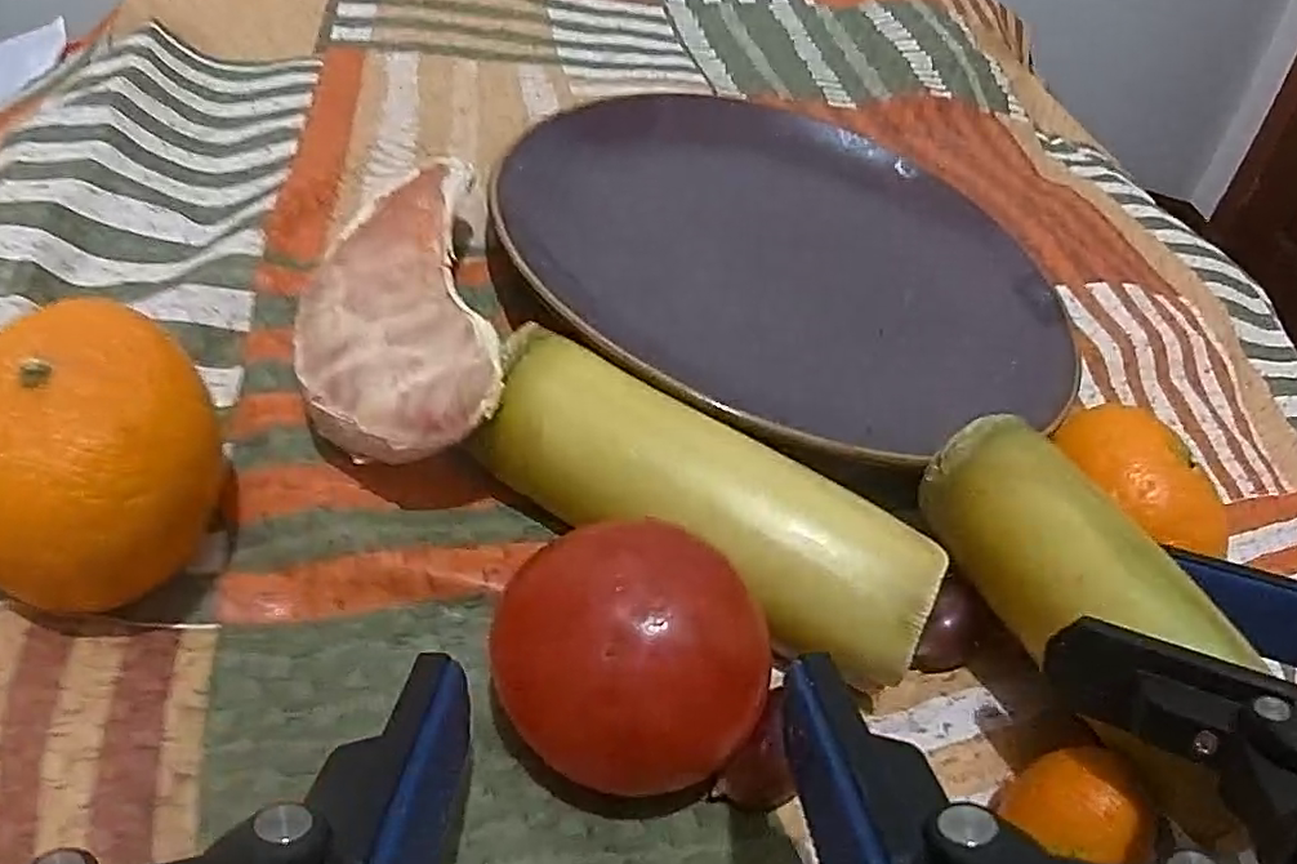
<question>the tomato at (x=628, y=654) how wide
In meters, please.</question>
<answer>0.045 meters</answer>
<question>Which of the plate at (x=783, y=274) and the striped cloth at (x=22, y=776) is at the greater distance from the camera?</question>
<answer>The plate</answer>
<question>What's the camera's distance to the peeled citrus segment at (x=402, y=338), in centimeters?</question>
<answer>16.5 centimeters</answer>
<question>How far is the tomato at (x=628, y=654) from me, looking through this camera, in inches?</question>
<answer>4.5 inches</answer>
